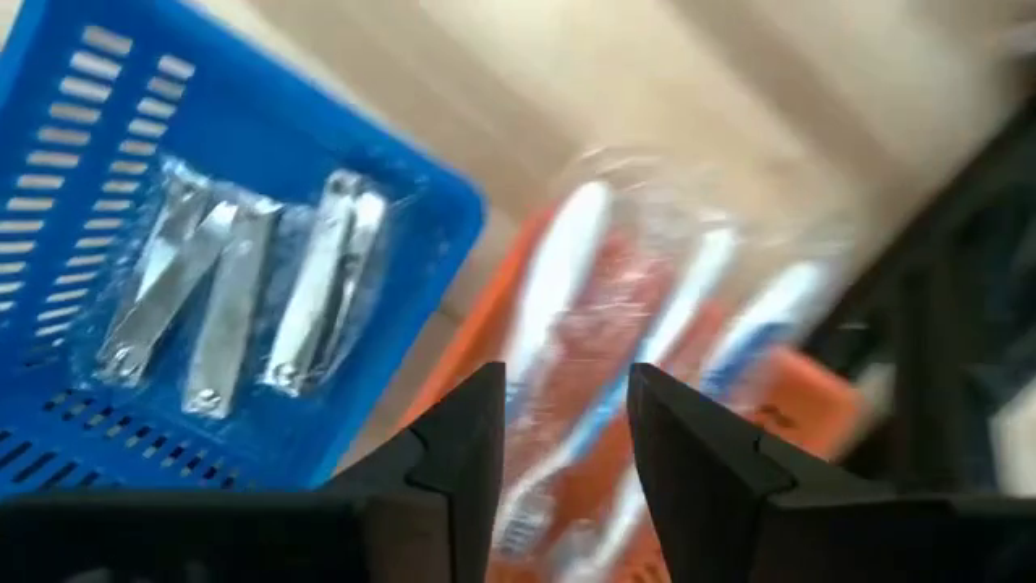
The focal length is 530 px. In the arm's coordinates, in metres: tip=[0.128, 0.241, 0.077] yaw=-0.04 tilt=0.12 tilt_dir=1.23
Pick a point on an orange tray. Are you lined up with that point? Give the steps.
Orange tray: pixel (470, 350)
Spot straight below the gripper: (551, 328)
Gap right in the picture ~ -0.022 m
Gap up in the picture ~ -0.005 m
Picture right, in the arm's axes = (cos(yaw), sin(yaw)) = (cos(-0.04), sin(-0.04)) = (0.999, -0.040)
Picture up, in the arm's axes = (-sin(yaw), cos(yaw)) = (0.040, 0.999)
Move = gap right * picture right + gap up * picture up = -0.022 * (0.999, -0.040) + (-0.005) * (0.040, 0.999) = (-0.022, -0.004) m
Target = tip + move = (0.128, 0.241) + (-0.022, -0.004) = (0.106, 0.237) m
Length of the move = sqrt((-0.022)**2 + (-0.004)**2) = 0.022 m
Lined up (within 0.02 m)? 0.022 >= 0.02, so no
